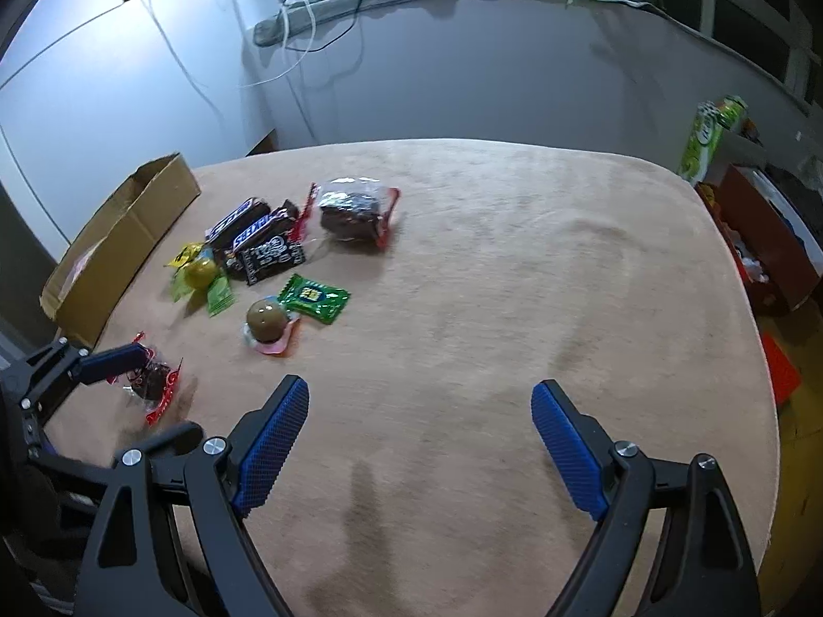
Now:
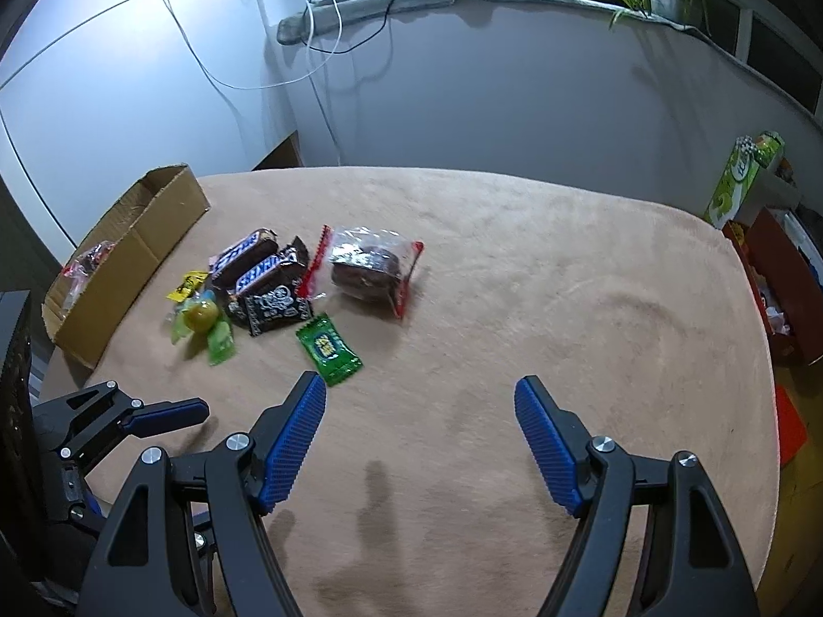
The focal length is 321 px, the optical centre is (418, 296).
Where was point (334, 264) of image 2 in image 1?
[323, 208]
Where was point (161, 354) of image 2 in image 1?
[160, 317]
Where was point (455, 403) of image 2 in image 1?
[437, 313]
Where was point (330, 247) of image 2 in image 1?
[318, 199]
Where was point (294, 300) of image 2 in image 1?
[287, 247]
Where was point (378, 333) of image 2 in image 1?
[364, 266]
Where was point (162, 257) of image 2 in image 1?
[157, 238]
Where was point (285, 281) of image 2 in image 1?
[278, 232]
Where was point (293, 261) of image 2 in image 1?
[284, 217]
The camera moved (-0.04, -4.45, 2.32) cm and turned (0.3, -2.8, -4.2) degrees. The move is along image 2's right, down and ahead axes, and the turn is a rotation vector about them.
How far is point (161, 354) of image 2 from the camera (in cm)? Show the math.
Same point in image 1: (160, 317)
Lens distortion: too large to triangulate
Estimated depth ≈ 20.0 cm
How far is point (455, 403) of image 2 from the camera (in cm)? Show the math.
Same point in image 1: (437, 313)
Lens distortion: small
With the camera's turn undone = (437, 313) rotated by (-0.3, 2.8, 4.2) degrees = (451, 317)
Parallax in y = 317 − 403 = -86 px
Pixels from centre = 317 − 296 = 21 px
Depth = (focal length × move down − pixels from centre × move ahead) / parallax = (321 × (-4.45) − 21 × 2.32) / (-86) = (-1428.45 − 48.72) / (-86) = -1477.17 / (-86) = 17.2 cm
